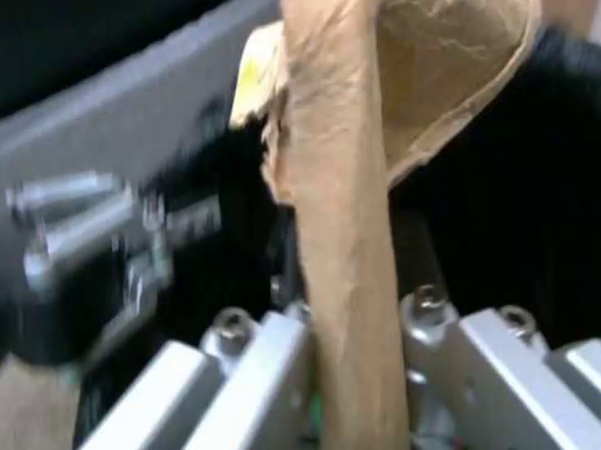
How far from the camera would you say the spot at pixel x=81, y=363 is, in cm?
16.5
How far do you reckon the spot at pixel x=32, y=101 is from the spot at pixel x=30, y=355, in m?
0.496
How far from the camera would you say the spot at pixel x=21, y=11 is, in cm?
50.5
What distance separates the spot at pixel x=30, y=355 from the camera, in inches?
6.1
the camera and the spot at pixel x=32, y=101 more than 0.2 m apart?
yep
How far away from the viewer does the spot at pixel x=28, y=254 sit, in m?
0.149
